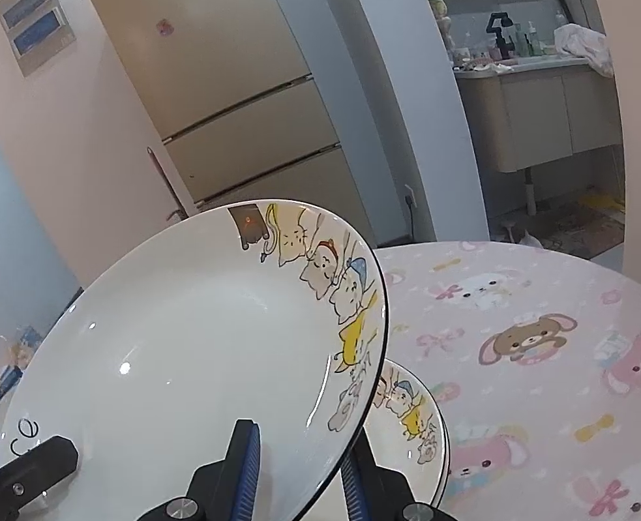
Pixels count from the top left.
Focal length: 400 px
Input: Point to the pink cartoon tablecloth. Write 'can't see it' for anything that's not in the picture.
Output: (593, 374)
Input: Distance of point (47, 184) from the lens? Reply in plain English.
Output: The distance from the camera to point (47, 184) is 1.63 m.
